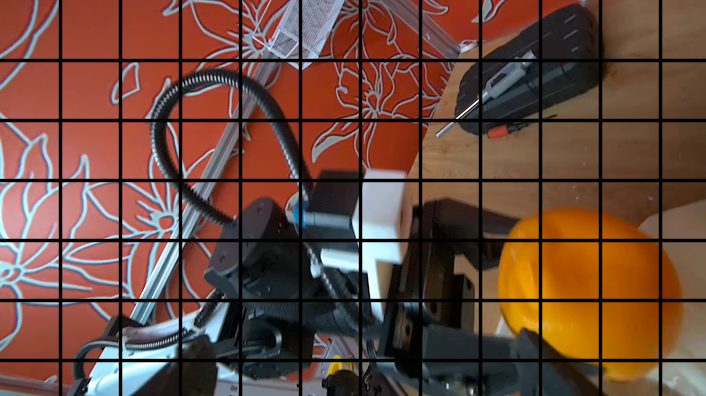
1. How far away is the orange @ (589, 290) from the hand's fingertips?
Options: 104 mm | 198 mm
104 mm
